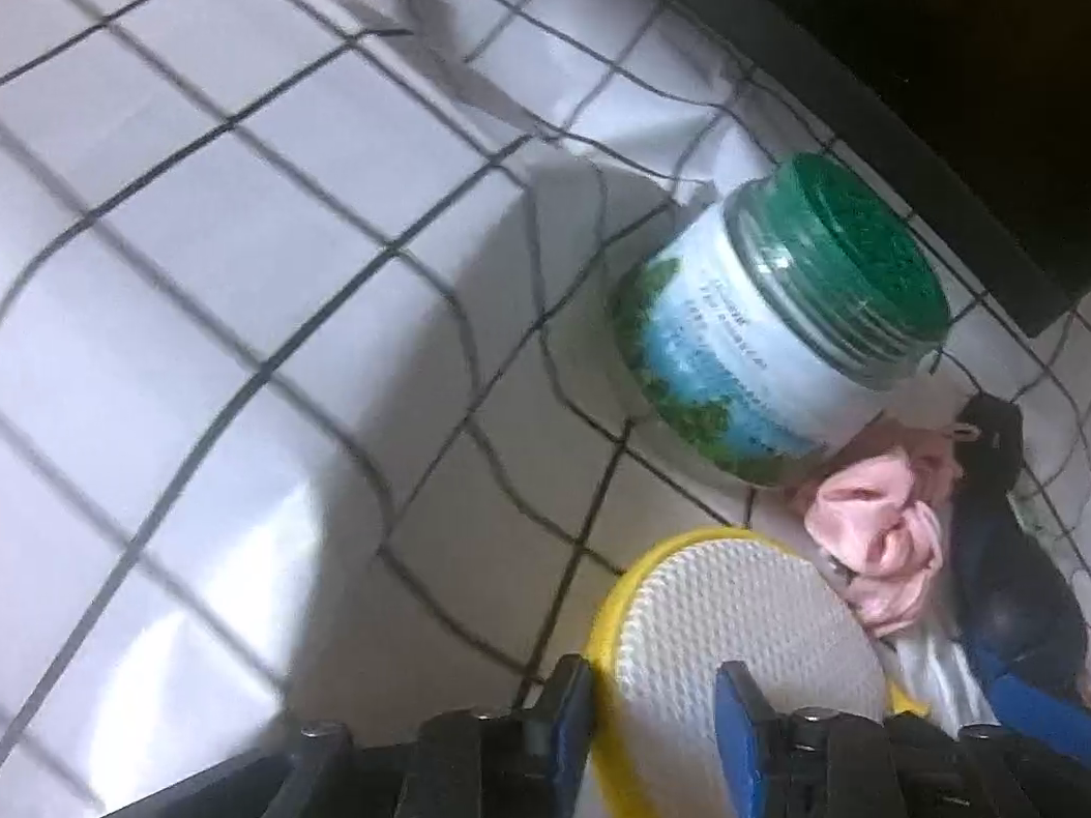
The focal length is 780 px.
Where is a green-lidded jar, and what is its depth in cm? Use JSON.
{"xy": [766, 334], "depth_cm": 18.8}
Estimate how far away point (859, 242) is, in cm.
18.8
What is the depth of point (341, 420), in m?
0.12
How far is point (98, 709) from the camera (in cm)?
9.8
